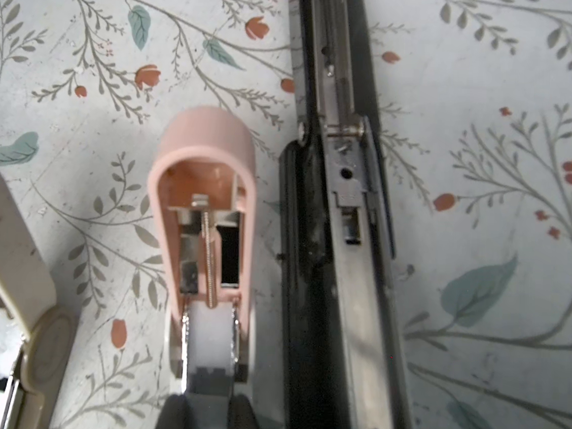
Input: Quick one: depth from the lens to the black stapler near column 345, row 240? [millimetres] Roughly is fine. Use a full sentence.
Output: Looking through the camera, the black stapler near column 345, row 240 is about 107 millimetres away.
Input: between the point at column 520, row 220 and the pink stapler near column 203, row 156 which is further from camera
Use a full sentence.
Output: Between the point at column 520, row 220 and the pink stapler near column 203, row 156, the more distant from the lens is the point at column 520, row 220.
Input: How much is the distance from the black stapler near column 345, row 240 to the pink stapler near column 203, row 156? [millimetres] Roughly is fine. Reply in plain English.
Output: Straight-line distance, the black stapler near column 345, row 240 to the pink stapler near column 203, row 156: 58 millimetres.
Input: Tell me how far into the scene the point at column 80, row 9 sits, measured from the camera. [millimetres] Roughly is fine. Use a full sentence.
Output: The camera sees the point at column 80, row 9 at a depth of 148 millimetres.
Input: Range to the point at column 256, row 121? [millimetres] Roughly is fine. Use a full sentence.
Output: Measured from the camera, the point at column 256, row 121 is 144 millimetres away.
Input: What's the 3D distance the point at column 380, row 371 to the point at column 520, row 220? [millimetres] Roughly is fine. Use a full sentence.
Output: The distance separating the point at column 380, row 371 and the point at column 520, row 220 is roughly 85 millimetres.
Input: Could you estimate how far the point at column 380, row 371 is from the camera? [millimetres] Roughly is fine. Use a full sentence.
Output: The photo places the point at column 380, row 371 at a depth of 96 millimetres.
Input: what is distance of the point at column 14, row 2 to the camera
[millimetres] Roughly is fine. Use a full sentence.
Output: Looking through the camera, the point at column 14, row 2 is about 145 millimetres away.
